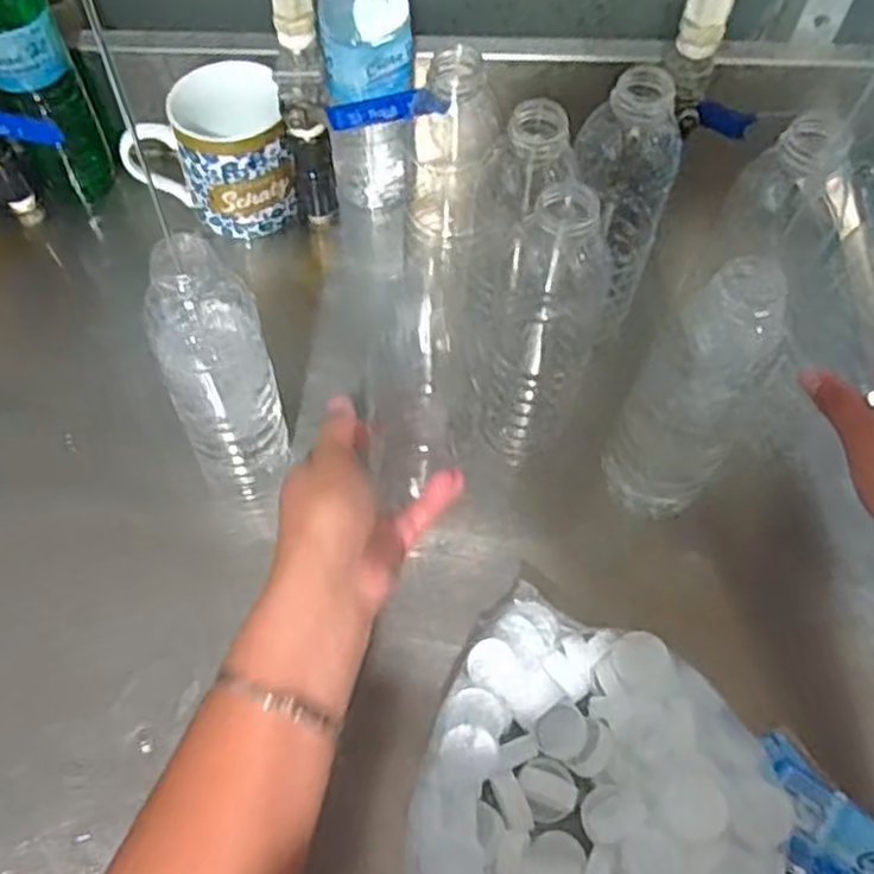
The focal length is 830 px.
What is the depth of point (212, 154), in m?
0.59
